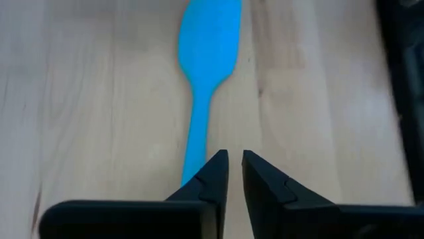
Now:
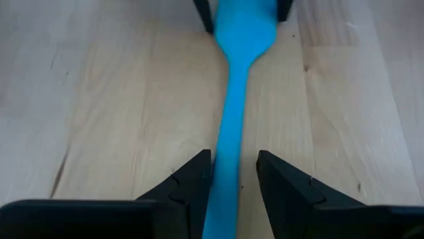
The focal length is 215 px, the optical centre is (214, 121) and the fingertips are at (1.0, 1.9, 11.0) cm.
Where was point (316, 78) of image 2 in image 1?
[268, 101]
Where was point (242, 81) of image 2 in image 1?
[203, 109]
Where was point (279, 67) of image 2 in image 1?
[236, 92]
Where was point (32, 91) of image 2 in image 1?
out of view
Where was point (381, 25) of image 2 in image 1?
[325, 46]
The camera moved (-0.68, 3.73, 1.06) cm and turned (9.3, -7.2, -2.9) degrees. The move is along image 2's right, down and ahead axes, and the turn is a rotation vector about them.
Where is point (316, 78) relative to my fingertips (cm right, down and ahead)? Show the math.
Same point in image 1: (268, 101)
Lens distortion: small
Corrected for the turn = (268, 101) rotated by (-9.3, 7.2, 2.9) degrees = (298, 139)
Disparity in y = 139 - 78 = 61 px
Pixels from centre = 139 - 121 = 18 px
Depth = (focal length * move down - pixels from centre * move ahead) / disparity = (215 * 3.73 - 18 * 1.06) / 61 = (801.95 - 19.08) / 61 = 782.87 / 61 = 12.8 cm
Right of the camera = (x - centre x) * depth / focal length = (316 - 214) * 12.8 / 215 = 6.1 cm
Down from the camera = (y - centre y) * depth / focal length = (78 - 121) * 12.8 / 215 = -2.6 cm
Offset = (right, down, depth) - fingertips = (6.1, -2.6, 12.8) - (1.0, 1.9, 11.0) = (5.1, -4.5, 1.8) cm
Between the fingers? no
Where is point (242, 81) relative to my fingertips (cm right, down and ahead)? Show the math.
Same point in image 1: (203, 109)
Lens distortion: small
Corrected for the turn = (203, 109) rotated by (-9.3, 7.2, 2.9) degrees = (230, 144)
Disparity in y = 144 - 81 = 63 px
Pixels from centre = 144 - 121 = 23 px
Depth = (focal length * move down - pixels from centre * move ahead) / disparity = (215 * 3.73 - 23 * 1.06) / 63 = (801.95 - 24.38) / 63 = 777.57 / 63 = 12.3 cm
Right of the camera = (x - centre x) * depth / focal length = (242 - 214) * 12.3 / 215 = 1.6 cm
Down from the camera = (y - centre y) * depth / focal length = (81 - 121) * 12.3 / 215 = -2.3 cm
Offset = (right, down, depth) - fingertips = (1.6, -2.3, 12.3) - (1.0, 1.9, 11.0) = (0.6, -4.2, 1.3) cm
Between the fingers? no
